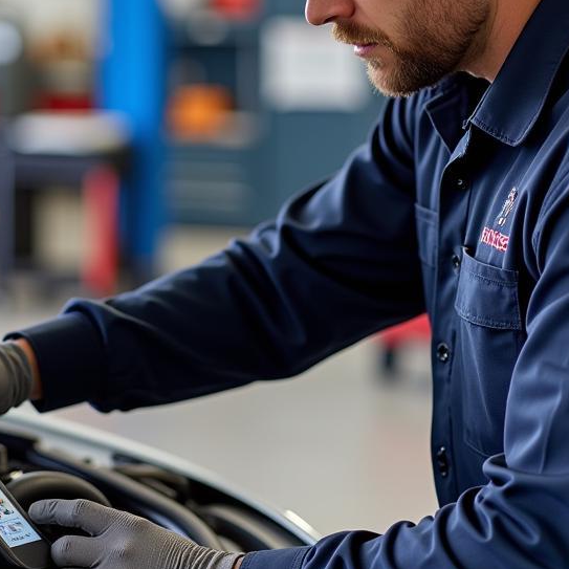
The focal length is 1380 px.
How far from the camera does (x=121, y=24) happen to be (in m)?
6.52

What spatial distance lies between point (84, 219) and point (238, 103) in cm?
146

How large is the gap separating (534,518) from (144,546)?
0.33m

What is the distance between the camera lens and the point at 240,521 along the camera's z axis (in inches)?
57.8

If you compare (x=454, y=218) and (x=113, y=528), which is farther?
(x=454, y=218)

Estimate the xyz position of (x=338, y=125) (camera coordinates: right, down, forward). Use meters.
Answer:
(0.32, -0.95, 8.22)

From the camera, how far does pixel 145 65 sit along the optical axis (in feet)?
21.2

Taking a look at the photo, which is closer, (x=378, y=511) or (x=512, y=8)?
(x=512, y=8)

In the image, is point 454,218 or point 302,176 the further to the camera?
point 302,176

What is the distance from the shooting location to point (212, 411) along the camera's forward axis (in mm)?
4639

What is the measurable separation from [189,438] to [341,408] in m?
0.66

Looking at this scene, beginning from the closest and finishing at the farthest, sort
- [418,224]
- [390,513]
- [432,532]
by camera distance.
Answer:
[432,532], [418,224], [390,513]

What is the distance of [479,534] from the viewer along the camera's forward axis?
100cm

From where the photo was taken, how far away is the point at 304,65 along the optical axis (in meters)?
8.21

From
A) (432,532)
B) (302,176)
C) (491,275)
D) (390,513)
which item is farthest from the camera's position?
(302,176)

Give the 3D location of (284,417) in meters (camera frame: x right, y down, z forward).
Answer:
(0.00, 0.43, 4.56)

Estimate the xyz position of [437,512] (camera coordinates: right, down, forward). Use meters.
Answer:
(0.12, 0.17, 1.07)

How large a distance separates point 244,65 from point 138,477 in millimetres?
7436

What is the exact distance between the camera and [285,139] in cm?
835

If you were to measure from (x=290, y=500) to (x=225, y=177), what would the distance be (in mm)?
5128

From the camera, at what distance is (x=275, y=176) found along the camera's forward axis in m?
8.41

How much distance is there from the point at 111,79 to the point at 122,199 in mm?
592

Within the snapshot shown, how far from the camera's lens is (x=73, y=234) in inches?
319
